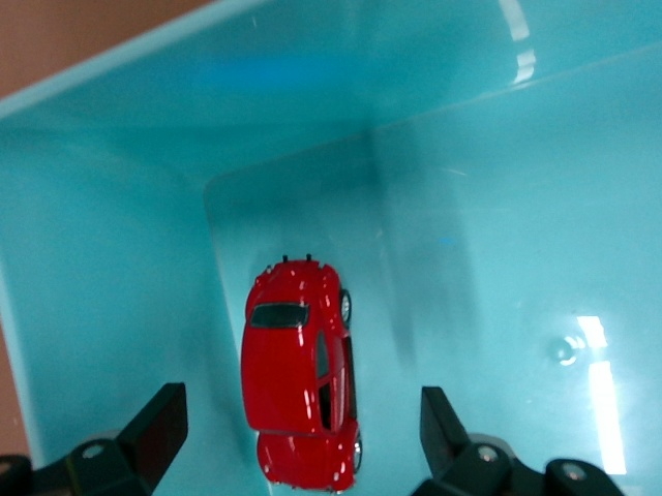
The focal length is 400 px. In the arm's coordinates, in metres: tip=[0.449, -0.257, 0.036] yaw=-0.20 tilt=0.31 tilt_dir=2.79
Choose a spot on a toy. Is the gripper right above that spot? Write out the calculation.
Toy: pixel (297, 369)
Going straight down, the gripper lands at: (307, 395)
Gap right in the picture ~ -0.003 m
Gap up in the picture ~ 0.013 m
Picture right, in the arm's axes = (cos(yaw), sin(yaw)) = (cos(-0.20), sin(-0.20)) = (0.980, -0.199)
Picture up, in the arm's axes = (-sin(yaw), cos(yaw)) = (0.199, 0.980)
Move = gap right * picture right + gap up * picture up = -0.003 * (0.980, -0.199) + 0.013 * (0.199, 0.980) = (0.000, 0.013) m
Goal = tip + move = (0.449, -0.257) + (0.000, 0.013) = (0.449, -0.244) m
Distance to move = sqrt(0.000**2 + 0.013**2) = 0.013 m
Lined up (within 0.02 m)? 0.013 < 0.02, so yes
